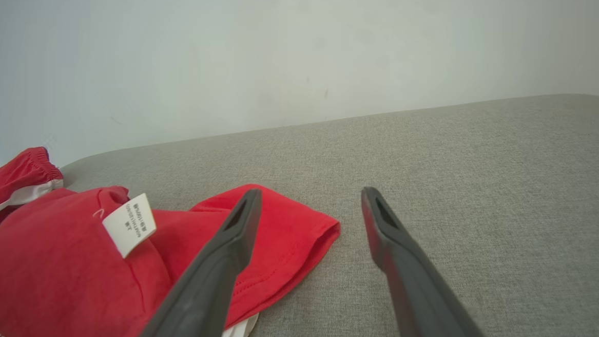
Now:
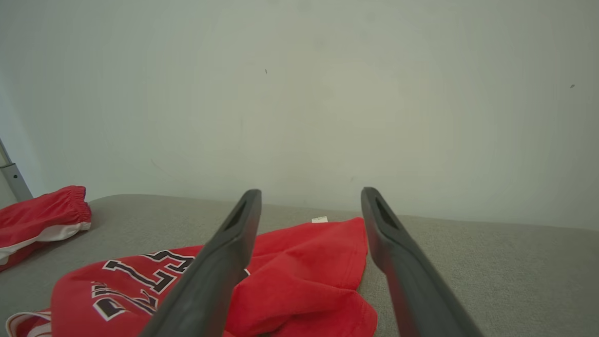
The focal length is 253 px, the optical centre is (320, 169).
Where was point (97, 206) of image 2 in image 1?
[67, 169]
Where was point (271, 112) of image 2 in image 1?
[225, 33]
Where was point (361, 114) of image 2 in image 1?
[323, 16]
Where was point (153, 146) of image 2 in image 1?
[109, 102]
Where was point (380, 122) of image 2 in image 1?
[344, 22]
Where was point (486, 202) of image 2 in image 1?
[461, 90]
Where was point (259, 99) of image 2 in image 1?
[209, 20]
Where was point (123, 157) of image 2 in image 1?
[82, 122]
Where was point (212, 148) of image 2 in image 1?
[172, 90]
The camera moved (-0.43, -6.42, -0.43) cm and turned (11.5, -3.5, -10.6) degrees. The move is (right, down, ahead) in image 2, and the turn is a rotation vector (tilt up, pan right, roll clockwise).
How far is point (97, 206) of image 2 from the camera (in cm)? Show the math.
Same point in image 1: (67, 169)
Lens distortion: too large to triangulate
Estimated depth ≈ 47.5 cm
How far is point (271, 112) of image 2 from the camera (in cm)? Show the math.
Same point in image 1: (225, 33)
Lens distortion: small
With the camera's turn undone = (225, 33) rotated by (-11.5, 3.5, 10.6) degrees = (269, 82)
Shift in y = 82 − 112 = -30 px
Pixels from centre = 82 − 169 = -87 px
Depth = (focal length × move down − pixels from centre × move ahead) / shift = (253 × (-6.42) − (-87) × (-0.43)) / (-30) = (-1624.26 − 37.41) / (-30) = -1661.67 / (-30) = 55.4 cm
